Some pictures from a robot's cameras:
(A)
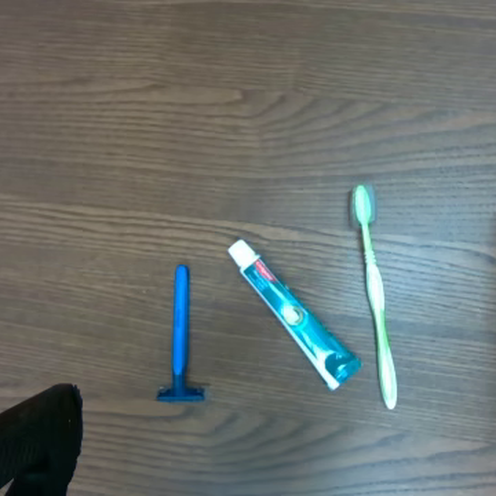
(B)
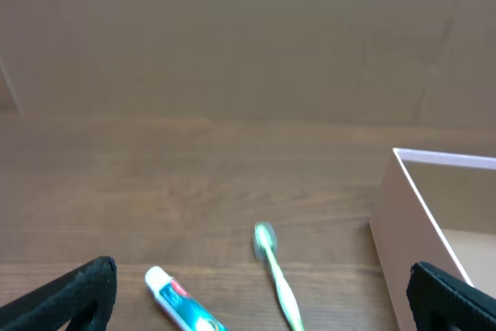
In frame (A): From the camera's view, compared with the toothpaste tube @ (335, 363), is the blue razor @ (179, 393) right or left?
Left.
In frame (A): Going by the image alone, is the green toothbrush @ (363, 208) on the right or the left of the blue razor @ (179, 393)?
Right.
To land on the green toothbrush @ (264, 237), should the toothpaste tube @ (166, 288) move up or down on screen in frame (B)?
Up.
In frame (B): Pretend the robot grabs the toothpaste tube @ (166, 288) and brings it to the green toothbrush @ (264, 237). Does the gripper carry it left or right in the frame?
Right.
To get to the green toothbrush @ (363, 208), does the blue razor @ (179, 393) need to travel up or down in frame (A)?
Up.
